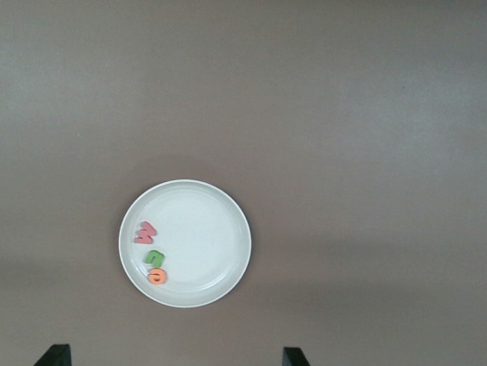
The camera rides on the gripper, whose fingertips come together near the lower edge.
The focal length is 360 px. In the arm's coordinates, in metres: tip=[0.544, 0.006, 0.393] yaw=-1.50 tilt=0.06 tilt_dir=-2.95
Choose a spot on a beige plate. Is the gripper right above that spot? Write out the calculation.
Beige plate: at (205, 238)
Spot straight below the gripper: (191, 217)
Offset right in the image ≈ 0.021 m
Offset up in the image ≈ -0.034 m
Image right, in the arm's axes = (cos(yaw), sin(yaw)) = (cos(-1.50), sin(-1.50)) = (0.071, -0.997)
Image up, in the arm's axes = (-sin(yaw), cos(yaw)) = (0.997, 0.071)
Move = offset right · image right + offset up · image up = 0.021 · (0.071, -0.997) + (-0.034) · (0.997, 0.071) = (-0.032, -0.023) m
Target = tip + move = (0.544, 0.006) + (-0.032, -0.023) = (0.512, -0.017) m
Distance to move = √((-0.032)² + (-0.023)²) = 0.039 m
Lined up (within 0.02 m)? 0.039 ≥ 0.02, so no
